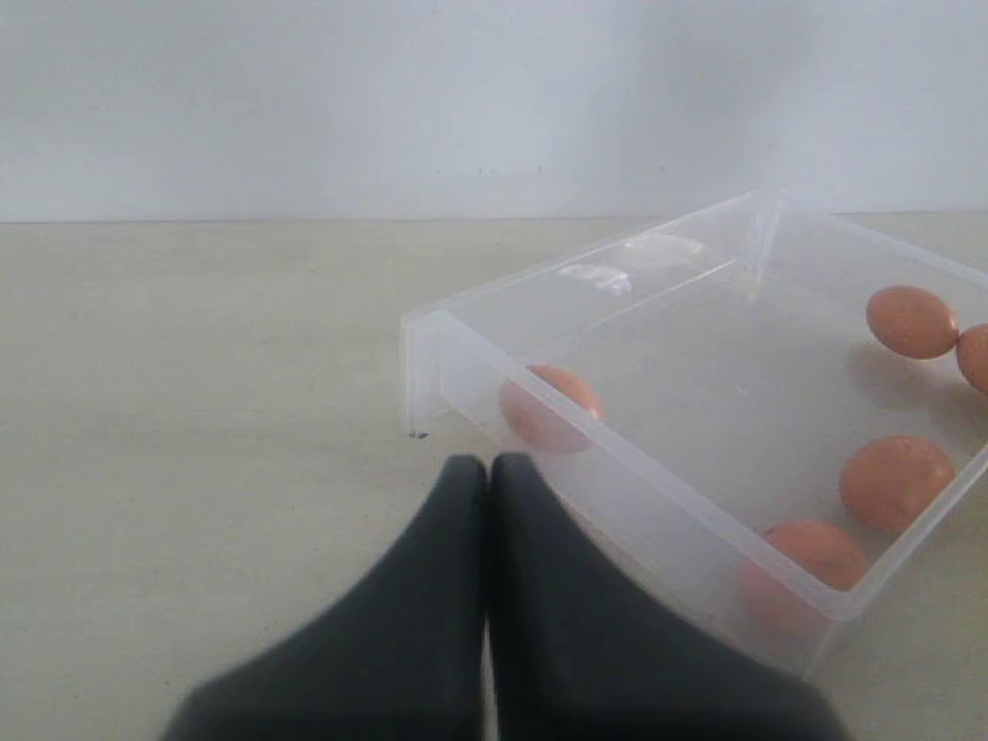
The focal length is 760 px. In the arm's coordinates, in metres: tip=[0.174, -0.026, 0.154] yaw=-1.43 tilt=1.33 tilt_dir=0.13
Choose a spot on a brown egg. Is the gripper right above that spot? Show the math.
Brown egg: pixel (897, 474)
Where the gripper would land: below the image
Gap right in the image ≈ 0.165 m
Gap up in the image ≈ 0.138 m
Image right, in the arm's axes = (cos(yaw), sin(yaw)) = (cos(-1.43), sin(-1.43)) = (0.140, -0.990)
Image up, in the arm's axes = (-sin(yaw), cos(yaw)) = (0.990, 0.140)
Move = gap right × image right + gap up × image up = 0.165 × (0.140, -0.990) + 0.138 × (0.990, 0.140) = (0.160, -0.144) m
Goal = tip + move = (0.174, -0.026) + (0.160, -0.144) = (0.334, -0.170) m
Length of the move = √(0.160² + (-0.144)²) = 0.215 m
Lined up (within 0.02 m)? 0.215 ≥ 0.02, so no
